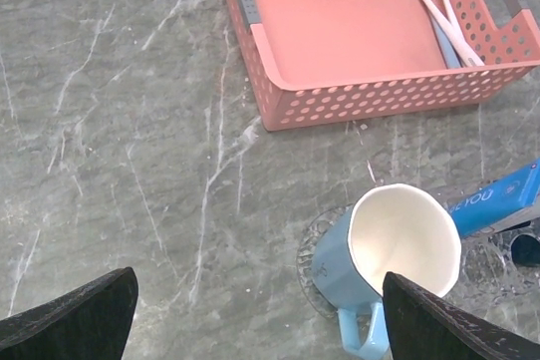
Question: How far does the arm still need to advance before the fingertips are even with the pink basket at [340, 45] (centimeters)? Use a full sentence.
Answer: The approach depth from the fingertips to the pink basket at [340, 45] is about 36.9 cm.

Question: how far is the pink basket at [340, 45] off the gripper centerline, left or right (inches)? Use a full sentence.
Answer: For the fingers to line up with the pink basket at [340, 45], the hand should shift 2.8 in right.

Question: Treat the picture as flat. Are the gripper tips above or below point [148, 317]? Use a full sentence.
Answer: The gripper tips appear above point [148, 317] in the picture.

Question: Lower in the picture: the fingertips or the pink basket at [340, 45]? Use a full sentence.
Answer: In the picture, the fingertips appear lower than the pink basket at [340, 45].

